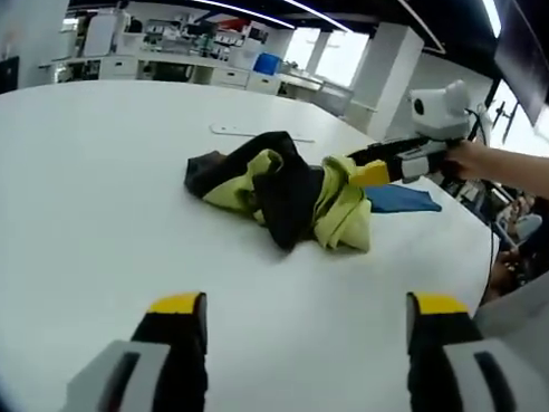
Query: Which is further into the scene, point x=199, y=38 or point x=422, y=116?
Result: point x=199, y=38
Query: please estimate depth for point x=134, y=125
In millimetres, please.
Result: 438 mm
Query: Estimate how far from the lens point x=320, y=358 is. In millimetres, please.
Result: 170 mm
Query: Need depth of point x=250, y=334 from the camera. In millimetres, please.
Result: 178 mm
Query: Along the optical axis, what's the offset from point x=253, y=313 to point x=291, y=250, in millimetres?
Result: 79 mm
